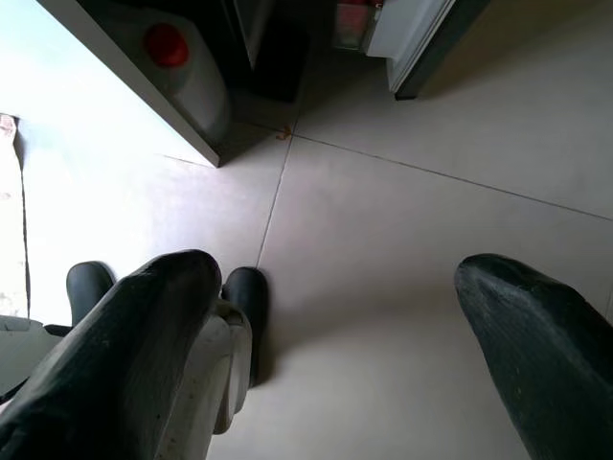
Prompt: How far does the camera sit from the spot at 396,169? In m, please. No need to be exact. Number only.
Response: 0.64

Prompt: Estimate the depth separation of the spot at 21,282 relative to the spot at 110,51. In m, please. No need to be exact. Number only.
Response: 0.36

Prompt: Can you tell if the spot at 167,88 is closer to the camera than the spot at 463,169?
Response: Yes.

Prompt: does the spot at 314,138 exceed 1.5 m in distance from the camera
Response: No.

